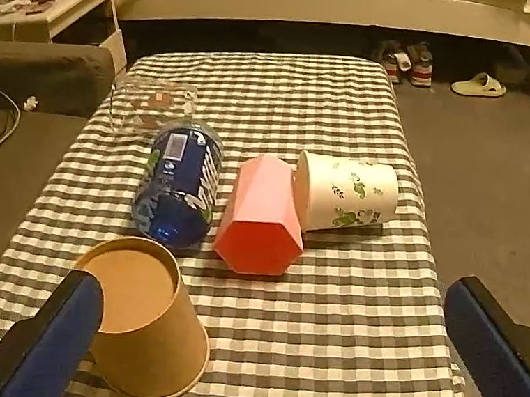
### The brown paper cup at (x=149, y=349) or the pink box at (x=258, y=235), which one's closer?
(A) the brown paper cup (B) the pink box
(A) the brown paper cup

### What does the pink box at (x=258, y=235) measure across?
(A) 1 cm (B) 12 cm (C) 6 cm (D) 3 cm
(C) 6 cm

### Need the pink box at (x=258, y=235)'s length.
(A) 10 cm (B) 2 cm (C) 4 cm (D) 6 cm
(A) 10 cm

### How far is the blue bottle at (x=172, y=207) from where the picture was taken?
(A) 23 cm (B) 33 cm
(B) 33 cm

